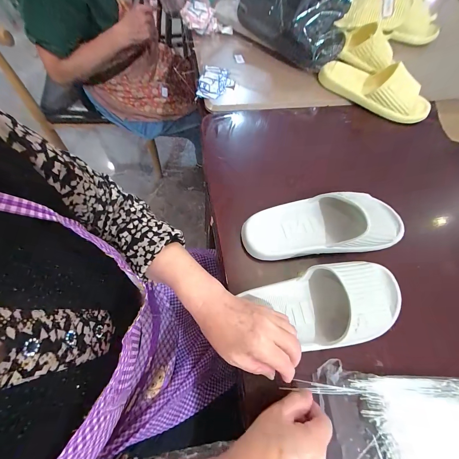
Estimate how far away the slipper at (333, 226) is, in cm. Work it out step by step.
Edges: (240, 235), (401, 218)
Physical size across the line of sight: about 26.5 cm
Apparent size = sqrt((401 - 240)^2 + (235 - 218)^2) = 162 px
Focal length: about 240 px
Depth = focal length * physical size / apparent size = 240 * 26.5 / 162 = 39.3 cm
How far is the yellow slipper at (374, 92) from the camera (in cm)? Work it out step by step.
Edges: (326, 63), (428, 114)
Physical size across the line of sight: about 26.5 cm
Apparent size = sqrt((428 - 326)^2 + (114 - 63)^2) = 114 px
Depth = focal length * physical size / apparent size = 240 * 26.5 / 114 = 55.8 cm
